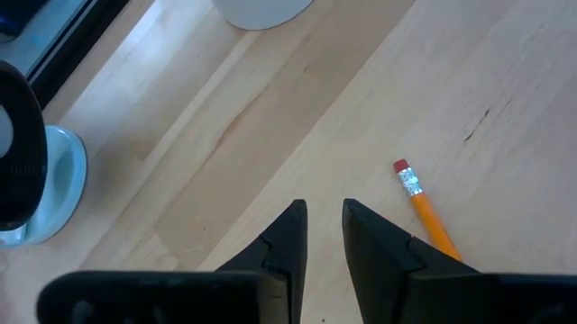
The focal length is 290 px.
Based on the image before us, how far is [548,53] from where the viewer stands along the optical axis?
154mm

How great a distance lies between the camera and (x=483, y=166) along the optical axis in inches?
5.83

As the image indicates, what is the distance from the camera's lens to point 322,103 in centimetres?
18.4

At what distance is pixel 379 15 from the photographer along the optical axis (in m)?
0.189

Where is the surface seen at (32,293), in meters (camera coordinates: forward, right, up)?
(0.209, -0.186, -0.093)

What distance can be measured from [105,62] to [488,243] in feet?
1.013

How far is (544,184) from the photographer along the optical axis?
0.138 m

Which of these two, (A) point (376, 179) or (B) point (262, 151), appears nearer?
(A) point (376, 179)

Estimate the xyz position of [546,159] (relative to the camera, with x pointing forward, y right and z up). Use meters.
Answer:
(0.141, 0.125, 0.003)

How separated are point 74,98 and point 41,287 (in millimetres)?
153

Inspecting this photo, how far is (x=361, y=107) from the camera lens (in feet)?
0.576

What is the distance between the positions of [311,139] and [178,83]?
0.384ft

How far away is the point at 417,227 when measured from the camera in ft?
0.490

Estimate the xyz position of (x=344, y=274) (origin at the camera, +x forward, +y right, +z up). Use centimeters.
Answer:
(15.3, 2.8, -5.8)

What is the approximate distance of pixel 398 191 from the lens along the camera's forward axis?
0.515ft

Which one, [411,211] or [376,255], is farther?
[411,211]

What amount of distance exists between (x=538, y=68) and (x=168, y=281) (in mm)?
199

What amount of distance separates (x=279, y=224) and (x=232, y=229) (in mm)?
103

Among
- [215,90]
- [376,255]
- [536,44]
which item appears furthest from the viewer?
[215,90]

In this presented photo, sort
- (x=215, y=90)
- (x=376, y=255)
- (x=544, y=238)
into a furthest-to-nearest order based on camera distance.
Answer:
1. (x=215, y=90)
2. (x=544, y=238)
3. (x=376, y=255)

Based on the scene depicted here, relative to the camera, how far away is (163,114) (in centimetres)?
21.8

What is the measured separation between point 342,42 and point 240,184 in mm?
114

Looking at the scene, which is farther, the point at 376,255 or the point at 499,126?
the point at 499,126
